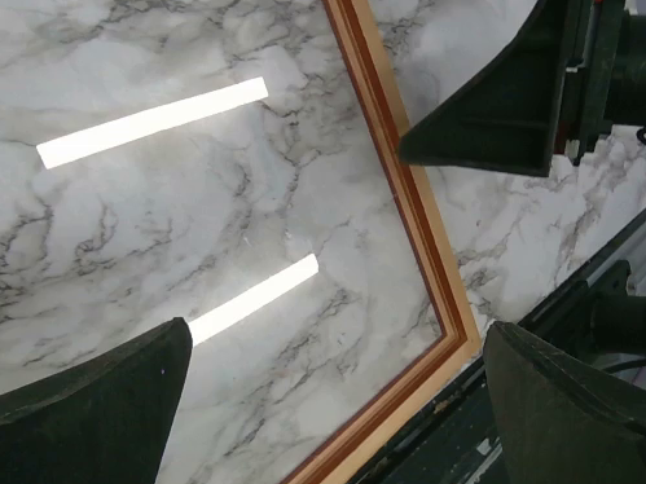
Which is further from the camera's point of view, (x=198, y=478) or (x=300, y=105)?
(x=300, y=105)

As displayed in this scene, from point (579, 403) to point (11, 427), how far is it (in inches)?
3.61

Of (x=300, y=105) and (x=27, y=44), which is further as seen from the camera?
(x=300, y=105)

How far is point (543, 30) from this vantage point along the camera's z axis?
227mm

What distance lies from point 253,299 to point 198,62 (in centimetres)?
13.4

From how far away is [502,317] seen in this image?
44.5 cm

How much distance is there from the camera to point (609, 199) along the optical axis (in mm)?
572

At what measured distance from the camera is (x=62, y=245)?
24.3 centimetres

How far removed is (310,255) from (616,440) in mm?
260

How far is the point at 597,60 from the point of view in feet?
0.783

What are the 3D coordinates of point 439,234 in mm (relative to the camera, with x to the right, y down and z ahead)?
(86, -5, 371)

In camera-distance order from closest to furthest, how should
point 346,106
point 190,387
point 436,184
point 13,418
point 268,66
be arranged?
1. point 13,418
2. point 190,387
3. point 268,66
4. point 346,106
5. point 436,184

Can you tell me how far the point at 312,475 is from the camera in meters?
0.311

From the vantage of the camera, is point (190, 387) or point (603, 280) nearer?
point (190, 387)

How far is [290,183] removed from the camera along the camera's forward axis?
12.50 inches

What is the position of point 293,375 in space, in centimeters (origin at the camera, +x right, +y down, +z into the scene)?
(-1.8, 8.4, 31.4)

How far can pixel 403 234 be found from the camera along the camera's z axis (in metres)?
0.374

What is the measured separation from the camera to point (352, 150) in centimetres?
34.7

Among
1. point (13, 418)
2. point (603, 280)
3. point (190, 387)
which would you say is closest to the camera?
point (13, 418)

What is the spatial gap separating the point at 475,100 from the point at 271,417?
214 millimetres

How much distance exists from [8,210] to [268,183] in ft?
0.432

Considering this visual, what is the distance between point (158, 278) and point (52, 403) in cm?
18.4

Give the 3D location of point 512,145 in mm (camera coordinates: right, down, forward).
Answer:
(95, -49, 251)
